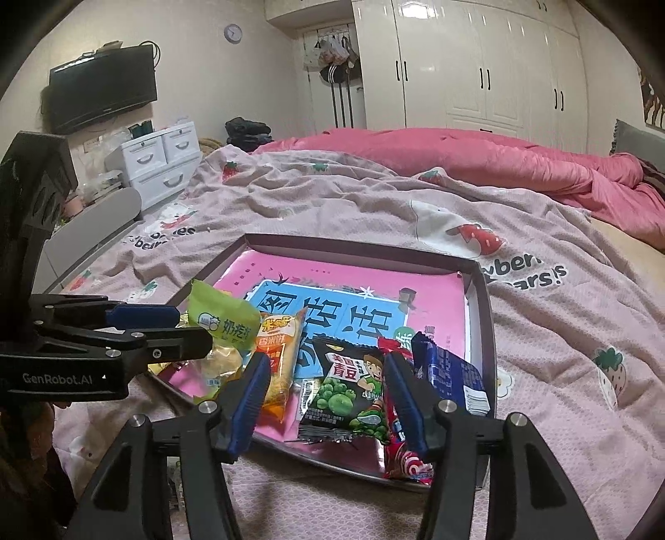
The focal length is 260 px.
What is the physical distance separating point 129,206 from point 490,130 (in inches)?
111.40

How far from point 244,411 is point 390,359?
64 mm

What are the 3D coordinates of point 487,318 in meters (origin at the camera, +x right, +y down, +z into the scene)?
(0.134, 0.024, 0.187)

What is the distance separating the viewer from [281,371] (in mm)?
169

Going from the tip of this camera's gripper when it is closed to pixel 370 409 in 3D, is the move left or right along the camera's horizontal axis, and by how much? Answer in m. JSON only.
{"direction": "right", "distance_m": 0.021}

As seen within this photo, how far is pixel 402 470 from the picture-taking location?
0.108 metres

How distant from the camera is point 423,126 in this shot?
6.378ft

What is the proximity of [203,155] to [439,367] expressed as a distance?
1.792m

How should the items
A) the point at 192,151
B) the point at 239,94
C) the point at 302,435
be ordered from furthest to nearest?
1. the point at 239,94
2. the point at 192,151
3. the point at 302,435

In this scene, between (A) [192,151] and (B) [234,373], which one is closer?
(B) [234,373]

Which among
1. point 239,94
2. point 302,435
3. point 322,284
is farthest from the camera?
point 239,94

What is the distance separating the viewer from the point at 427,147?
56.3cm

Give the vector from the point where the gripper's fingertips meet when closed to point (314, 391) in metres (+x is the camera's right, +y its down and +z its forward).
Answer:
(-0.011, 0.028, 0.026)

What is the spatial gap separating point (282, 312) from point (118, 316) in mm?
157

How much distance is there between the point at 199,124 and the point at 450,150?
6.389ft

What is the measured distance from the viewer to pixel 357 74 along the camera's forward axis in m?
2.219

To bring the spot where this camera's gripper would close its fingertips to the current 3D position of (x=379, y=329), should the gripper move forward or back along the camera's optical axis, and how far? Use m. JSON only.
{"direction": "forward", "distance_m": 0.095}

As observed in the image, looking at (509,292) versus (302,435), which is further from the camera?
(509,292)

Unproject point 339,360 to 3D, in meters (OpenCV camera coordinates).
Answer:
(0.006, 0.040, 0.142)

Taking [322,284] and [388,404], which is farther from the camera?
[322,284]

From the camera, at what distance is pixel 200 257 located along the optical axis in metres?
0.341

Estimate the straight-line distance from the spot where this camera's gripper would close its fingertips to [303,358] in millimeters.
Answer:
83

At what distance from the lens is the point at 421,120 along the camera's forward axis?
6.291ft

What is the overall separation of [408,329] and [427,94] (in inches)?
99.69

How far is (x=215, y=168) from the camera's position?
639 millimetres

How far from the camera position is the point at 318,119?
2.812 m

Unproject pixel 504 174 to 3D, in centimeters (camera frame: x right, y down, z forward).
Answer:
(45.3, -30.1, 49.7)
